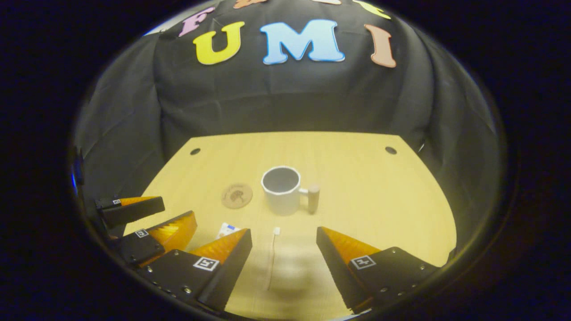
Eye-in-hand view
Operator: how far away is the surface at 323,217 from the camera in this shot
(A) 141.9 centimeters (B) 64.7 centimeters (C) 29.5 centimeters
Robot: (C) 29.5 centimeters
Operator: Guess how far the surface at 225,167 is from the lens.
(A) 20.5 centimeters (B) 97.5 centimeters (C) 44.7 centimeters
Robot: (C) 44.7 centimeters
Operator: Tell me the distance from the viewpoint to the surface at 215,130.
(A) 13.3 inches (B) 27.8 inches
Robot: (B) 27.8 inches
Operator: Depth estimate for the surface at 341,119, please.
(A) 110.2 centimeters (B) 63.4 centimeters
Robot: (B) 63.4 centimeters
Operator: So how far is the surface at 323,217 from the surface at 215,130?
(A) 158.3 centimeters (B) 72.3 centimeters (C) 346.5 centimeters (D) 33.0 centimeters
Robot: (B) 72.3 centimeters
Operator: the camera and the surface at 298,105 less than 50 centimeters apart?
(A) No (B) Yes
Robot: (A) No
